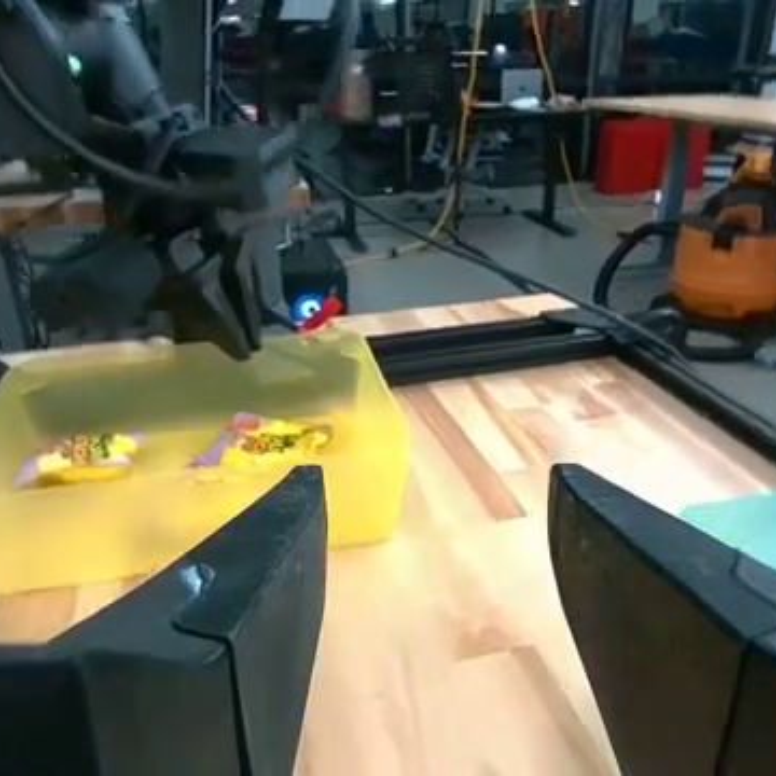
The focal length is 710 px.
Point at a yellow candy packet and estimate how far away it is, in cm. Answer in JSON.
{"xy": [93, 455], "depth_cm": 47.0}
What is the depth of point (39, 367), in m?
0.507
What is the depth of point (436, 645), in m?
0.342
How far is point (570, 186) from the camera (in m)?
4.897
